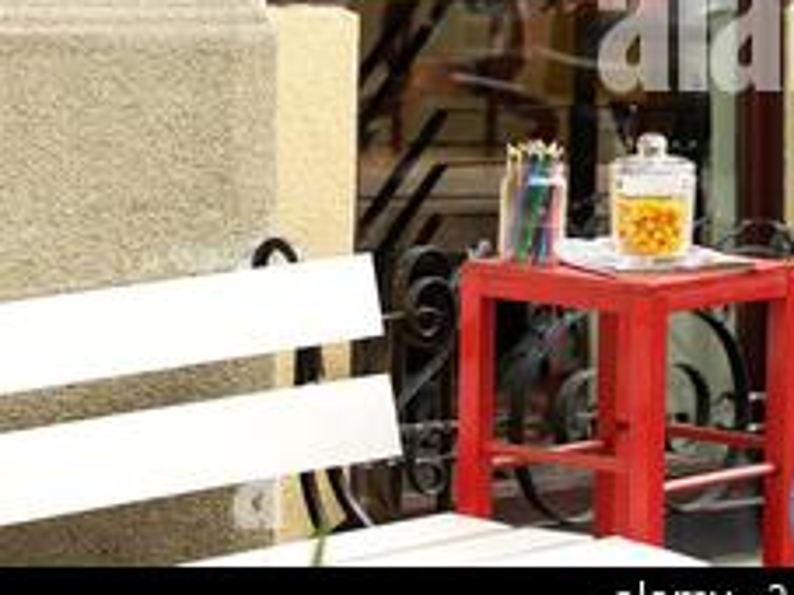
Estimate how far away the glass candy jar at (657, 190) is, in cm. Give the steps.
Edges: (652, 133), (652, 262)
True size ≈ 23.4 cm
Apparent size = 262 - 133 = 129 px
Focal length ≈ 6260 px
Depth = focal length × true size / apparent size = 6260 × 23.4 / 129 = 1135.5 cm
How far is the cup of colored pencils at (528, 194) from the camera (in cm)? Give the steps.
Edges: (538, 140), (530, 262)
True size ≈ 22.3 cm
Apparent size = √((538 - 530)² + (262 - 140)²) = 122 px
Depth = focal length × true size / apparent size = 6260 × 22.3 / 122 = 1144.2 cm
